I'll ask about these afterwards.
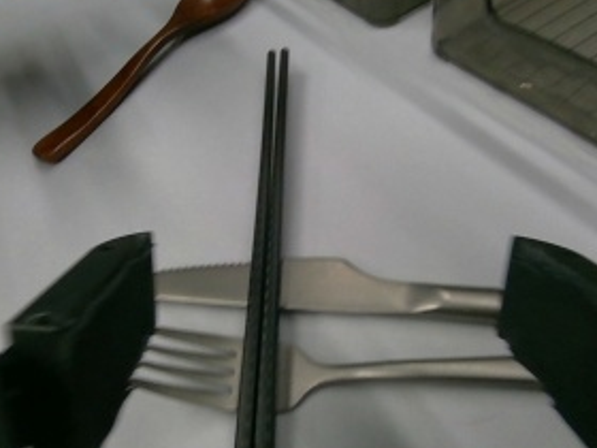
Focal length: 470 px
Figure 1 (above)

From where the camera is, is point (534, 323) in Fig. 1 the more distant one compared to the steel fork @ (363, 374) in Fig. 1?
No

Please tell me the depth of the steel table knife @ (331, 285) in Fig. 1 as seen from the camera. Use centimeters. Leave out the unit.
16.3

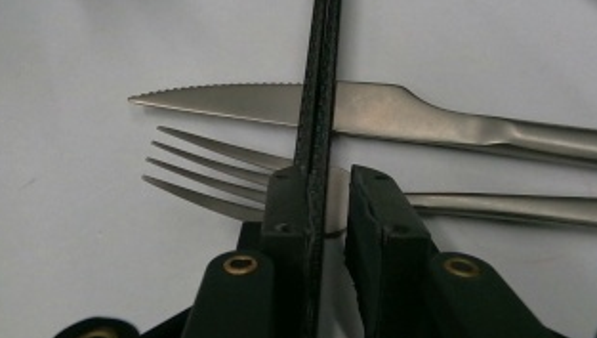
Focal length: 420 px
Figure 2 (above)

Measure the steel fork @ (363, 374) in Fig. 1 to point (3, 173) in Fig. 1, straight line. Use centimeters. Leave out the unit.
21.1

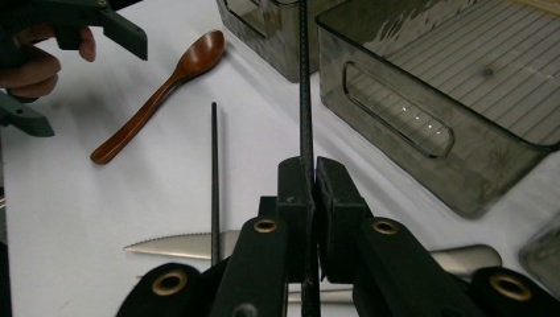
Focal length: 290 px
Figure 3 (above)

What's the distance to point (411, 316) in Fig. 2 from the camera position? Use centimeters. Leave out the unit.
7.2

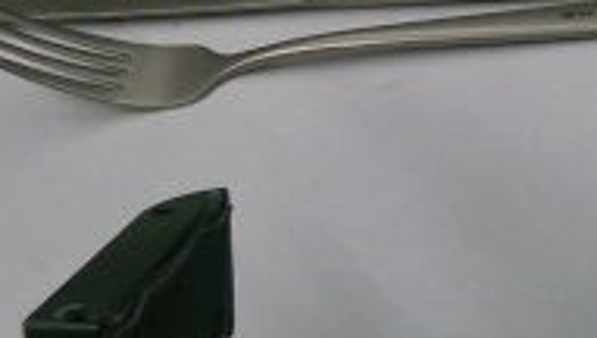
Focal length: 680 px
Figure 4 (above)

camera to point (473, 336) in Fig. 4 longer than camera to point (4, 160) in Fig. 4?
No

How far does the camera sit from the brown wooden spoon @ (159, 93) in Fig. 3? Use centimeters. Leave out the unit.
28.0

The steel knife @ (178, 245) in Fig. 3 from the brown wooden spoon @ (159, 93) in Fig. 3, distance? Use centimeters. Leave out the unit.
15.8

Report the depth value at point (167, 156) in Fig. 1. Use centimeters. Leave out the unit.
22.1

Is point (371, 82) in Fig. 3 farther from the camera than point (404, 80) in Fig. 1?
No

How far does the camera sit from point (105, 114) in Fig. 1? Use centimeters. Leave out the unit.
24.5

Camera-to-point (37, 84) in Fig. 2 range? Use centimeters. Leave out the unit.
17.0

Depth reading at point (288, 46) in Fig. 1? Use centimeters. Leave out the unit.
25.7

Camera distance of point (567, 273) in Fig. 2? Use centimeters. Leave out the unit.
11.0

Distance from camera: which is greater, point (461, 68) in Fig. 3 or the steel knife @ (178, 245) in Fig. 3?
point (461, 68) in Fig. 3

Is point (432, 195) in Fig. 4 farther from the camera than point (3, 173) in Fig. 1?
No

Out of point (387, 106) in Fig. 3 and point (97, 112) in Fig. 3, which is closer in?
point (387, 106) in Fig. 3

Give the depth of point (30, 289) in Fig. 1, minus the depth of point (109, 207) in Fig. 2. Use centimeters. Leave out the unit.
4.9

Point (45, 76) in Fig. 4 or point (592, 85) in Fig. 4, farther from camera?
point (45, 76) in Fig. 4

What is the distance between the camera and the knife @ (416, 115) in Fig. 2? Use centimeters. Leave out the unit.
13.4

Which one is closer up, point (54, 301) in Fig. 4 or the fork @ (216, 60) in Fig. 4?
point (54, 301) in Fig. 4

